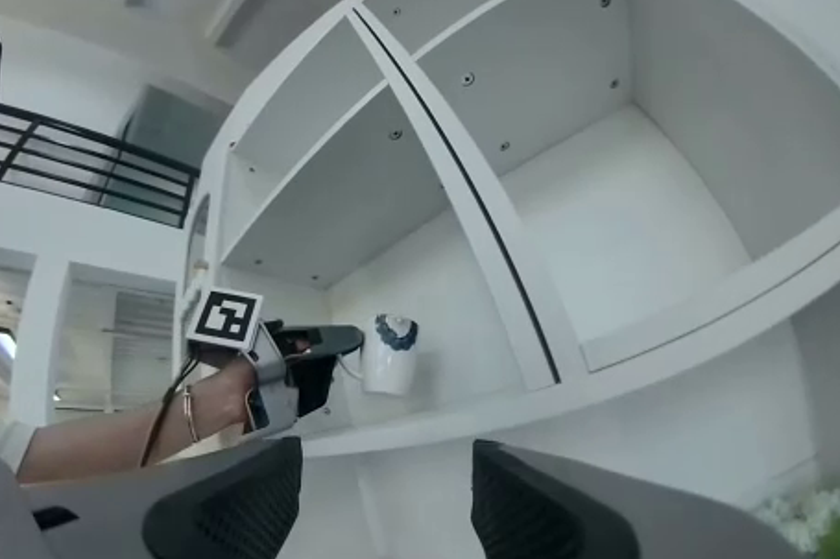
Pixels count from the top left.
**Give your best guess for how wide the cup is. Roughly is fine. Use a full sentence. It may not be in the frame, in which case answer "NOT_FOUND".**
For the cup, the width is 7 centimeters.

